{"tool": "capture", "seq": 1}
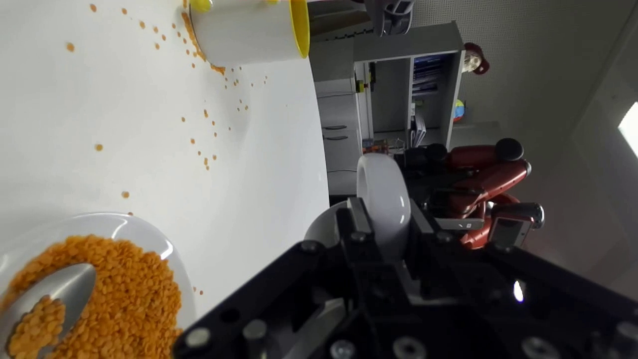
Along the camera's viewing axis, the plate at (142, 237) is 22 cm out.
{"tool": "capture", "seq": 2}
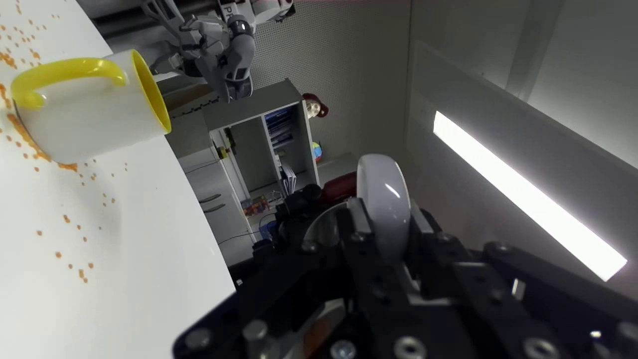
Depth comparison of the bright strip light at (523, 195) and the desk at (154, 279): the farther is the bright strip light.
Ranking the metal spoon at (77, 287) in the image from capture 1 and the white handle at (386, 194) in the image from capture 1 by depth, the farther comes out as the metal spoon.
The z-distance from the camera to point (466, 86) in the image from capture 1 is 275 cm.
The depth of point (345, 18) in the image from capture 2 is 263 cm.
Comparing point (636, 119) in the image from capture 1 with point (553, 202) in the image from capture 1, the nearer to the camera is point (636, 119) in the image from capture 1.
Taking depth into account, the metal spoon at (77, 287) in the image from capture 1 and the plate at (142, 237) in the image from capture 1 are 5 cm apart.
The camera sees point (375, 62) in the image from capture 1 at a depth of 233 cm.
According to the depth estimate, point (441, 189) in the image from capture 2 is 313 cm from the camera.
